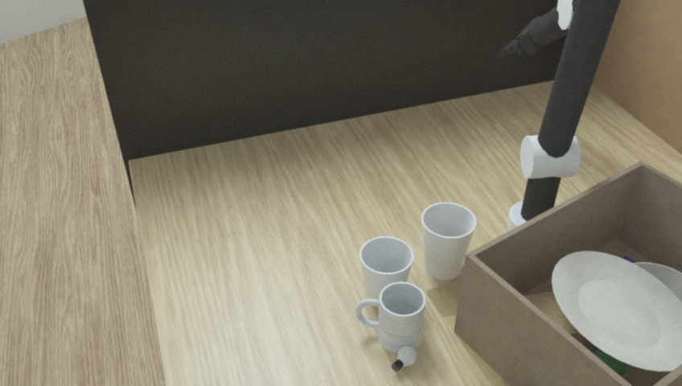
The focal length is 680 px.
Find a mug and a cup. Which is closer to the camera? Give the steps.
Mug: pixel (393, 324), depth ≈ 101.0 cm
Cup: pixel (384, 260), depth ≈ 114.4 cm
Compare the depths: 101.0 < 114.4
Closer: mug
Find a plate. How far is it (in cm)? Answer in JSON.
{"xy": [621, 309], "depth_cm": 101.7}
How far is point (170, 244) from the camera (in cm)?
124.4
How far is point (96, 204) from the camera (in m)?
2.52
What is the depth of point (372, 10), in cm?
142.4
